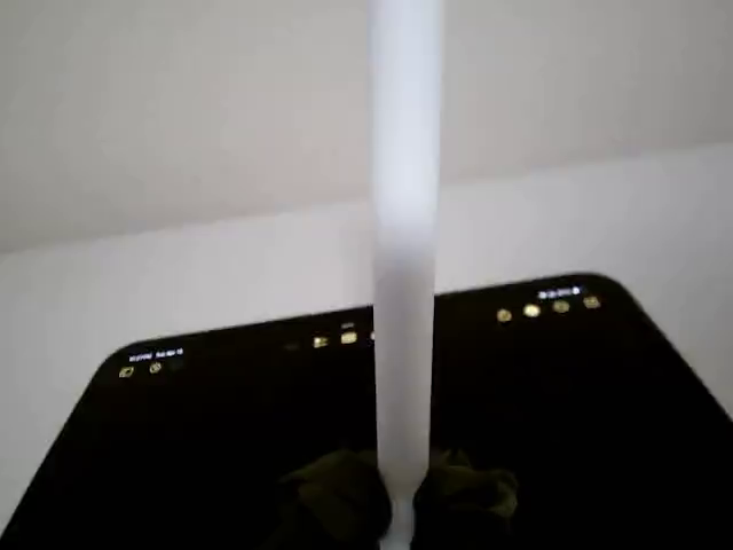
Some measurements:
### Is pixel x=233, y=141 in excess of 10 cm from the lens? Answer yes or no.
Yes.

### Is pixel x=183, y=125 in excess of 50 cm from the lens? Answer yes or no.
No.

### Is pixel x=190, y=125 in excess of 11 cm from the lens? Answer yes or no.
Yes.

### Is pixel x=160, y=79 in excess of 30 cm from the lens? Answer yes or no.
No.

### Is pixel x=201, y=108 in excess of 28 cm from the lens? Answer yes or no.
No.

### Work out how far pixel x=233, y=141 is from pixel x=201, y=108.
Approximately 0.022 m.

